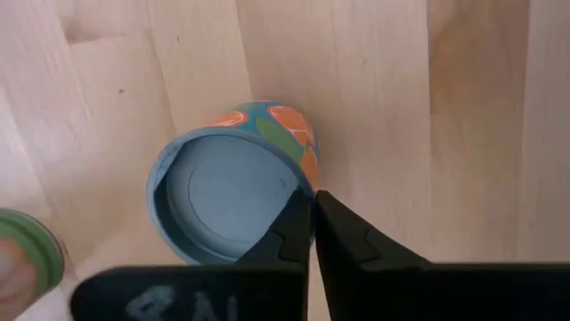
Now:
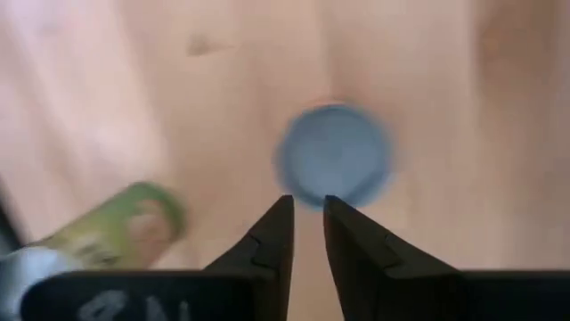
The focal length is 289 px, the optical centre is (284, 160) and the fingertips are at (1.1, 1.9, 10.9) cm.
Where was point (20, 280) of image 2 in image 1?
out of view
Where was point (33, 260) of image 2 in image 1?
out of view
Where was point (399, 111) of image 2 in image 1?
[342, 129]
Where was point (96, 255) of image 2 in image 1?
out of view
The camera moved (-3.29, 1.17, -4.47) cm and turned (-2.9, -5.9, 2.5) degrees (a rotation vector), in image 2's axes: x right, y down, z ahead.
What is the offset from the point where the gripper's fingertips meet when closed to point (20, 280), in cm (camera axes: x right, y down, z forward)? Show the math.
Same point in image 1: out of view, so can't triangulate
Estimated depth ≈ 15.5 cm
Right of the camera ≈ -14.3 cm
Down from the camera ≈ 6.5 cm
Offset = (right, down, depth) - fingertips = (-14.3, 6.5, 15.5) - (1.1, 1.9, 10.9) = (-15.4, 4.6, 4.6) cm
Would the fingertips close on that exact spot? no
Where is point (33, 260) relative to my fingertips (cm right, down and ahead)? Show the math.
Same point in image 1: out of view, so can't triangulate
Estimated depth ≈ 15.9 cm
Right of the camera ≈ -14.0 cm
Down from the camera ≈ 5.6 cm
Offset = (right, down, depth) - fingertips = (-14.0, 5.6, 15.9) - (1.1, 1.9, 10.9) = (-15.1, 3.7, 5.0) cm
Would the fingertips close on that exact spot? no
